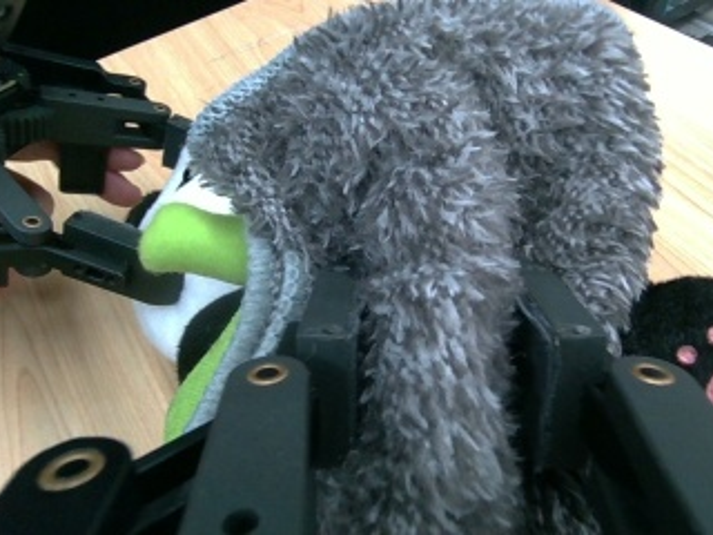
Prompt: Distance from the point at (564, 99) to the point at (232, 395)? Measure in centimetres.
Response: Around 8 cm

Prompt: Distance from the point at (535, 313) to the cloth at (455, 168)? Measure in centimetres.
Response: Around 3 cm

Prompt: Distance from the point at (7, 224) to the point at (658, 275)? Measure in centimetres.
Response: Around 27 cm

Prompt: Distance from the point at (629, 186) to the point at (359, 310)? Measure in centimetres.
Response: Around 6 cm

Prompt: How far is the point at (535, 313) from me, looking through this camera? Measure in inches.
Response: Around 3 in

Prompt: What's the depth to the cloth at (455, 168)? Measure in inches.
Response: Around 3 in

